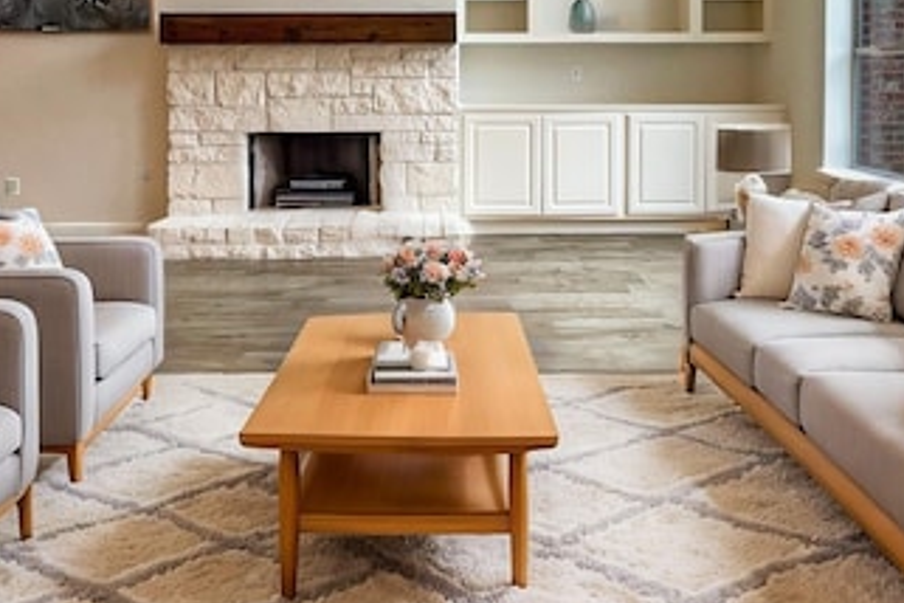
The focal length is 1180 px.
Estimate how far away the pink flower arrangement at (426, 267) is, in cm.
342.6
